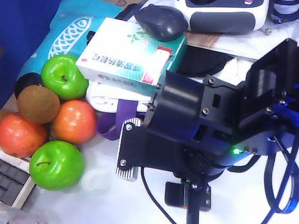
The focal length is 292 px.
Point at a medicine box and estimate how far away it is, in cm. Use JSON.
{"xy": [132, 60], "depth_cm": 44.7}
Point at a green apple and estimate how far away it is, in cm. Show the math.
Location: (56, 165)
Opposite edges: (57, 140), (57, 190)
Span in pixels = 190 - 140 = 50 px
Real span ~ 8.0 cm
Depth = focal length * real span / span in pixels = 292 * 8.0 / 50 = 46.7 cm
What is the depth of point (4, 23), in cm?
57.2
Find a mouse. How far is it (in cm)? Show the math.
Location: (161, 22)
Opposite edges: (149, 34), (172, 8)
Span in pixels = sqrt((172 - 149)**2 + (34 - 8)**2) = 35 px
Real span ~ 5.5 cm
Depth = focal length * real span / span in pixels = 292 * 5.5 / 35 = 45.9 cm
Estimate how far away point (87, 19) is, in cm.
60.0
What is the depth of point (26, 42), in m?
0.62
